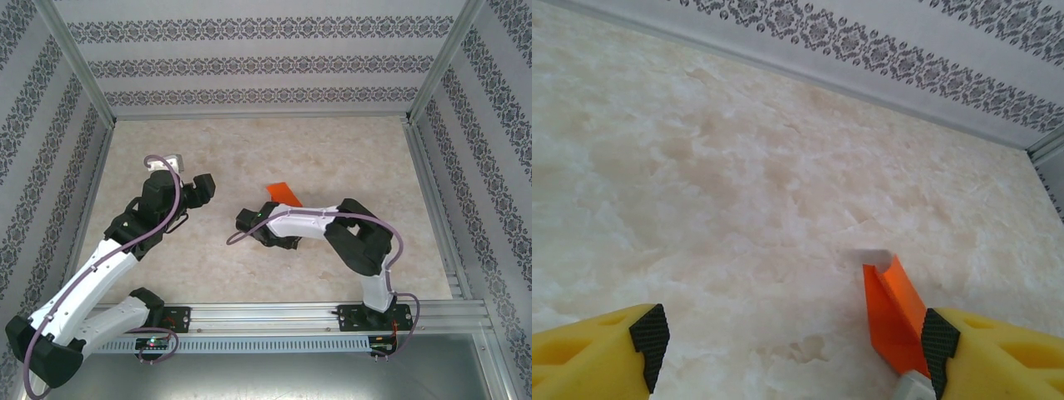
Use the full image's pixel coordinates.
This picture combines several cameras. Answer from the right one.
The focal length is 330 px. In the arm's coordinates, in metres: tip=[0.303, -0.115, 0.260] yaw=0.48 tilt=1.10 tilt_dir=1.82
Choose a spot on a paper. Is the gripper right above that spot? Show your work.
Paper: at (893, 313)
Going straight down, the gripper lands at: (680, 387)
Error right in the image ≈ 0.220 m
Error up in the image ≈ 0.082 m
Image right, in the arm's axes = (cos(yaw), sin(yaw)) = (cos(0.48), sin(0.48)) = (0.887, 0.462)
Image up, in the arm's axes = (-sin(yaw), cos(yaw)) = (-0.462, 0.887)
Move = error right × image right + error up × image up = 0.220 × (0.887, 0.462) + 0.082 × (-0.462, 0.887) = (0.157, 0.174) m
Goal = tip + move = (0.303, -0.115) + (0.157, 0.174) = (0.460, 0.059) m
Distance to move = √(0.157² + 0.174²) = 0.234 m
Lined up (within 0.02 m)? 0.234 ≥ 0.02, so no
